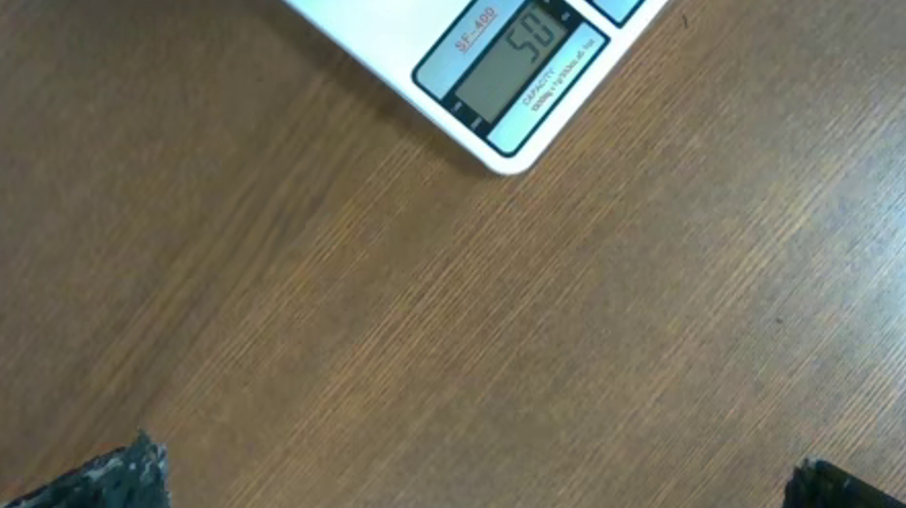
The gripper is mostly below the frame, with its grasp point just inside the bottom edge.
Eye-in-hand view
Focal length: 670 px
wrist-cam gripper alignment to the scale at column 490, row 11 (cm; positive means right and up) ... [0.3, 4.1]
